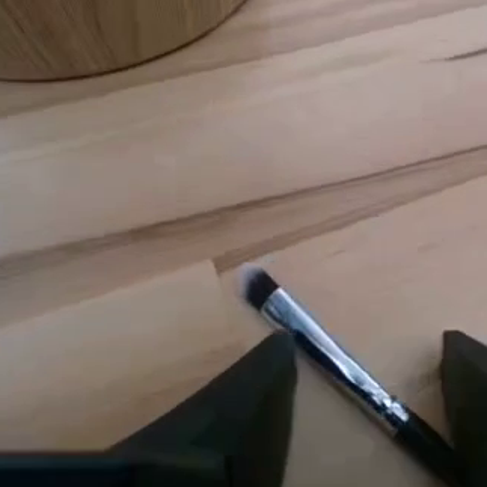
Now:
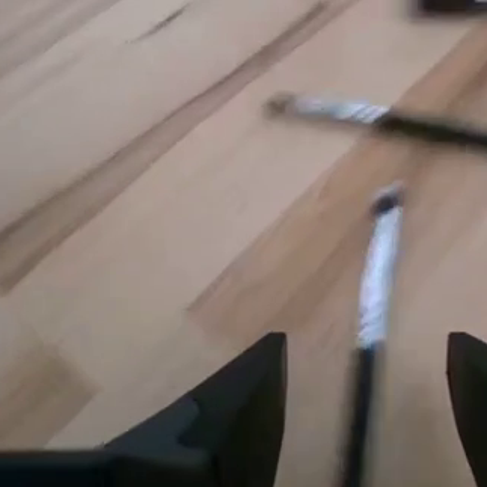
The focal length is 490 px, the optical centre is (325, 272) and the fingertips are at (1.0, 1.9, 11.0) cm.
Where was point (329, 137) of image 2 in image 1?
out of view
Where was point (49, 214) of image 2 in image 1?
[288, 208]
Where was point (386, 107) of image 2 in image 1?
out of view
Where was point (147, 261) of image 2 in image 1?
[374, 308]
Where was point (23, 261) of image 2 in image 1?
[248, 247]
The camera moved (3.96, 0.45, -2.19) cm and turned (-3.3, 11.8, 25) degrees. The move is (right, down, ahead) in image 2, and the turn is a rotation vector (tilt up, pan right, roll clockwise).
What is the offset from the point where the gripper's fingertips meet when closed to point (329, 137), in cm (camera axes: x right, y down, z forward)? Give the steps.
In image 1: out of view, so can't triangulate
Estimated depth: about 15.7 cm
Right of the camera = (x - centre x) * depth / focal length = (329 - 325) * 15.7 / 490 = 0.1 cm
Down from the camera = (y - centre y) * depth / focal length = (137 - 272) * 15.7 / 490 = -4.3 cm
From the fingertips = (right, down, depth) - fingertips = (0.1, -4.3, 15.7) - (1.0, 1.9, 11.0) = (-0.9, -6.2, 4.7) cm
Between the fingers? no
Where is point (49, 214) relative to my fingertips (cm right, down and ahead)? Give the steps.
In image 1: (288, 208)
Lens distortion: small
With the camera's turn undone = (288, 208) rotated by (3.3, -11.8, -25) degrees = (154, 222)
Disparity in x = 154 - 49 = 105 px
Pixels from centre = 154 - 325 = -171 px
Depth = (focal length * move right - pixels from centre * move ahead) / disparity = (490 * 3.96 - (-171) * (-2.19)) / 105 = (1940.4 - 374.49) / 105 = 1565.91 / 105 = 14.9 cm
Right of the camera = (x - centre x) * depth / focal length = (49 - 325) * 14.9 / 490 = -8.4 cm
Down from the camera = (y - centre y) * depth / focal length = (214 - 272) * 14.9 / 490 = -1.8 cm
From the fingertips = (right, down, depth) - fingertips = (-8.4, -1.8, 14.9) - (1.0, 1.9, 11.0) = (-9.4, -3.7, 3.9) cm
Between the fingers? no
